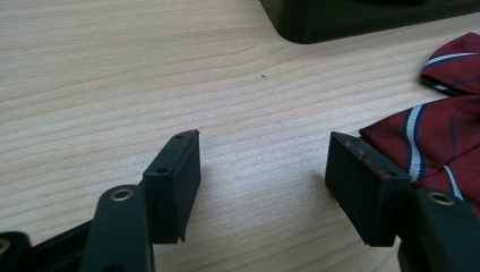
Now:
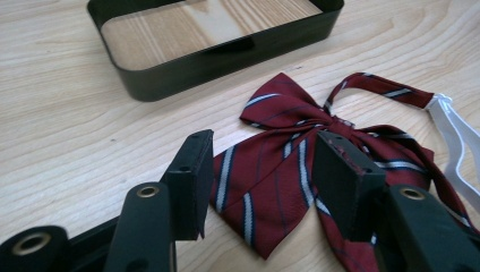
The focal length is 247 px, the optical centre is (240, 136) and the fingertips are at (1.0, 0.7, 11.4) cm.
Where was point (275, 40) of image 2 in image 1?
out of view
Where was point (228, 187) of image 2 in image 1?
[421, 152]
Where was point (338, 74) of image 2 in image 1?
out of view
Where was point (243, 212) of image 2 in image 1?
[448, 188]
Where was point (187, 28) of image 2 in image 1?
out of view
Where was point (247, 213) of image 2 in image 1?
[452, 190]
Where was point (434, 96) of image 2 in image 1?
out of view
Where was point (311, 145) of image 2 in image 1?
out of view
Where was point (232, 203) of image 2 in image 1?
[432, 173]
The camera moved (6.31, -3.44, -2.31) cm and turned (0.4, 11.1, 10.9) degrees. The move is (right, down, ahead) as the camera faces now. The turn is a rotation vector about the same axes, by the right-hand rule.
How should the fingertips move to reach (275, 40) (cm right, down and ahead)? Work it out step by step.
Match in image 1: out of view, so can't triangulate
Depth ≈ 19.6 cm
Right of the camera = (x − centre x) × depth ÷ focal length = (275 − 240) × 19.6 ÷ 247 = 2.8 cm
Down from the camera = (y − centre y) × depth ÷ focal length = (40 − 136) × 19.6 ÷ 247 = -7.6 cm
Offset = (right, down, depth) − fingertips = (2.8, -7.6, 19.6) − (1.0, 0.7, 11.4) = (1.8, -8.3, 8.2) cm
Is that point where the fingertips would close? no
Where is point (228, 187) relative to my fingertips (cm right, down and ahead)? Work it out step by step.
Match in image 1: (421, 152)
Lens distortion: small
With the camera's turn undone = (421, 152) rotated by (-0.4, -11.1, -10.9) degrees = (356, 125)
Shift in x = 356 − 228 = 128 px
Pixels from centre = 356 − 240 = 116 px
Depth = (focal length × move right − pixels from centre × move ahead) ÷ shift = (247 × 6.31 − 116 × (-2.31)) ÷ 128 = (1558.57 − (-267.96)) ÷ 128 = 1826.53 ÷ 128 = 14.3 cm
Right of the camera = (x − centre x) × depth ÷ focal length = (228 − 240) × 14.3 ÷ 247 = -0.7 cm
Down from the camera = (y − centre y) × depth ÷ focal length = (187 − 136) × 14.3 ÷ 247 = 3.0 cm
Offset = (right, down, depth) − fingertips = (-0.7, 3.0, 14.3) − (1.0, 0.7, 11.4) = (-1.7, 2.3, 2.9) cm
Is that point where the fingertips would close? no
